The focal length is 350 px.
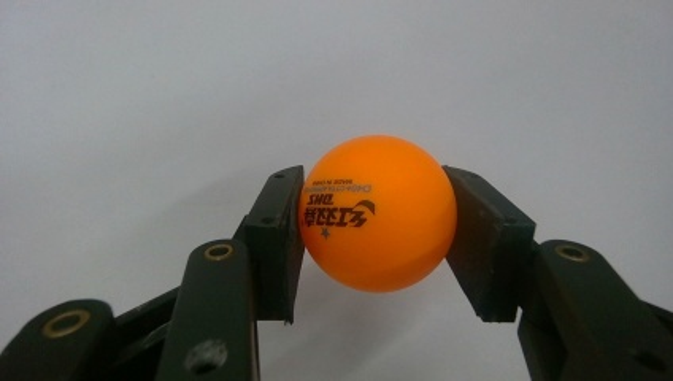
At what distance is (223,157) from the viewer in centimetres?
15.7

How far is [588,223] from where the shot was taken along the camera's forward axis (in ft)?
0.538

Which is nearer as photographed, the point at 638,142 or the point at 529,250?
the point at 529,250

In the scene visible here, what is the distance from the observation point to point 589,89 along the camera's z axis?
0.208 meters

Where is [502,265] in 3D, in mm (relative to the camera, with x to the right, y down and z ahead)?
(36, 16, 74)

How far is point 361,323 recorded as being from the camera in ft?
0.429

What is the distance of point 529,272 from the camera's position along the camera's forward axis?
0.241 feet

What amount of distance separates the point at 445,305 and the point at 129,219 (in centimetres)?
13.2

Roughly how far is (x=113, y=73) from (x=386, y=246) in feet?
0.567

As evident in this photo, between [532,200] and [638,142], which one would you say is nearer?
[532,200]

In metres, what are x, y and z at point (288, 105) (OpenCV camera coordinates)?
(-0.025, -0.043, 0.175)

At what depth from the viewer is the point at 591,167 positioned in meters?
0.180

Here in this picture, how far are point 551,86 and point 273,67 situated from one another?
0.164 metres

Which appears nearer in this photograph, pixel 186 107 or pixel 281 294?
pixel 281 294

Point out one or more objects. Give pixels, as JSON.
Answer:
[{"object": "glossy orange plastic ping-pong ball", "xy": [378, 213]}]

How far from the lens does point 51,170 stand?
0.144 m

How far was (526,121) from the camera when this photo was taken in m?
0.189

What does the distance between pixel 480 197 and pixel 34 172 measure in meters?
0.173
